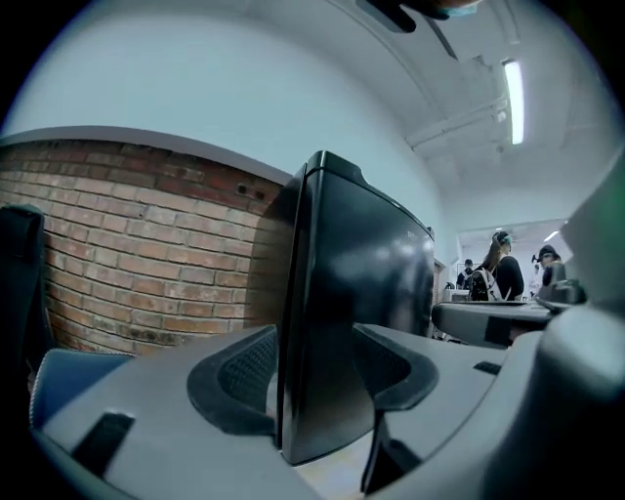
[request] ok so the spot at column 301, row 245 and the spot at column 229, row 285, which one is further away from the camera in this shot
Tell me briefly.
[reply] I think the spot at column 229, row 285.
[request] The spot at column 270, row 259 and the spot at column 371, row 240: which of them is farther from the lens? Tell me briefly.
[reply] The spot at column 270, row 259 is the farther one.
[request] Looking at this photo, what's the depth of the spot at column 374, row 208? Tell me briefly.
[reply] Looks like 19.2 centimeters.
[request] need distance the spot at column 270, row 259 to the spot at column 371, row 203
Tell me briefly.
[reply] About 18.1 centimeters, straight-line.
[request] How distant is the spot at column 374, row 208 from the spot at column 301, row 245? Tell me briefly.
[reply] Somewhere around 11.5 centimeters.
[request] Camera-to-spot at column 371, row 203 range? Tell me briefly.
[reply] Its depth is about 18.9 centimeters.
